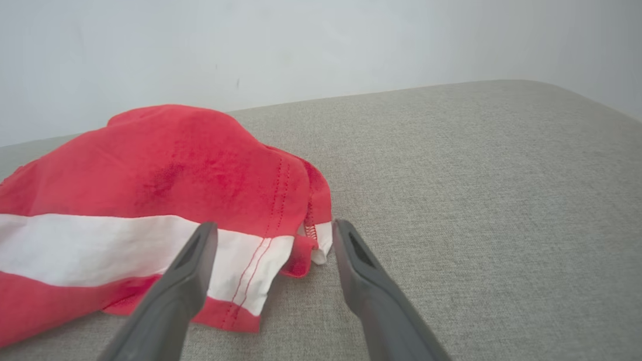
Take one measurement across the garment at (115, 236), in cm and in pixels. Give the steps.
True size ≈ 11.2 cm
Opposite edges: (104, 127), (123, 314)
Size in the image = √((123 - 104)² + (314 - 127)²) = 188 px
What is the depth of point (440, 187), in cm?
21.5
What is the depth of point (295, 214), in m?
0.158
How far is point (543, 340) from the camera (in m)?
0.133
